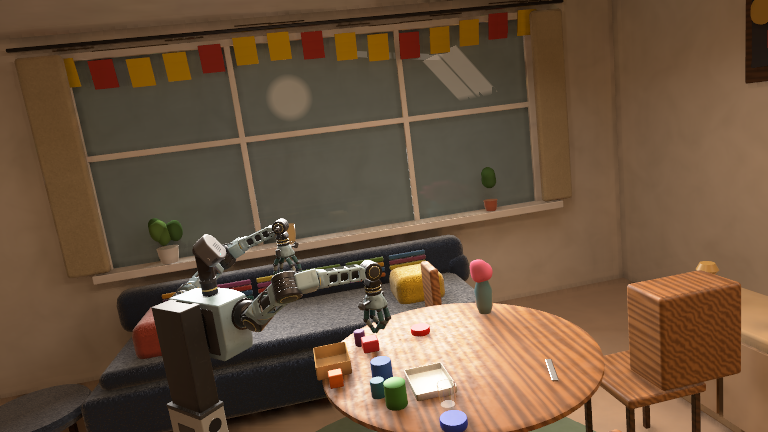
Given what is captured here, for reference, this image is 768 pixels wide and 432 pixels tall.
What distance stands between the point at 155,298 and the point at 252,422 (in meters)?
1.285

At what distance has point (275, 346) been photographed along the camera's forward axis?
335.0cm

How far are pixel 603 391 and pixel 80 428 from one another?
12.086 feet

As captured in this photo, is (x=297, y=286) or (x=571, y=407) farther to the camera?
(x=571, y=407)

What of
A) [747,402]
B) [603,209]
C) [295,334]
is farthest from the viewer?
[603,209]

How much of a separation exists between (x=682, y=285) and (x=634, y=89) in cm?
285.9

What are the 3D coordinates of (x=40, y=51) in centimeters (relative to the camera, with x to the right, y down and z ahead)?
(-271.1, -129.8, 393.3)

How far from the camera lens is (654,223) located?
4.662 metres

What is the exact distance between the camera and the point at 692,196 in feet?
13.664

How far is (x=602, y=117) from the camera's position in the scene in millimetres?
4933

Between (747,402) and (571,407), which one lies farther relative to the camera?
(747,402)

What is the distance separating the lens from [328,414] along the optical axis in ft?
11.156

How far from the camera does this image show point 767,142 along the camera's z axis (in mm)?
3440

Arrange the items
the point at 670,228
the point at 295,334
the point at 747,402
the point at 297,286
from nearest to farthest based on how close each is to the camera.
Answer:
the point at 297,286 → the point at 747,402 → the point at 295,334 → the point at 670,228

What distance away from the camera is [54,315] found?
167.33 inches

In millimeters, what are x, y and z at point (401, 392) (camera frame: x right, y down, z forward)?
(68, 681, 1924)

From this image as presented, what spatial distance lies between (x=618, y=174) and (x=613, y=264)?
3.087ft

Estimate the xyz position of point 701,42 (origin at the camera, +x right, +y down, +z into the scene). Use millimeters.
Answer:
(2448, -1338, 3842)

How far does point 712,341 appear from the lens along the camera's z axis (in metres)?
2.360

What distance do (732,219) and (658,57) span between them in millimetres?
1504

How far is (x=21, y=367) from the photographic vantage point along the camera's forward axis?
13.988ft

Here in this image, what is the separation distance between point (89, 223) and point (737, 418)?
180.70 inches

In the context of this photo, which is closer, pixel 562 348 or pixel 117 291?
pixel 562 348
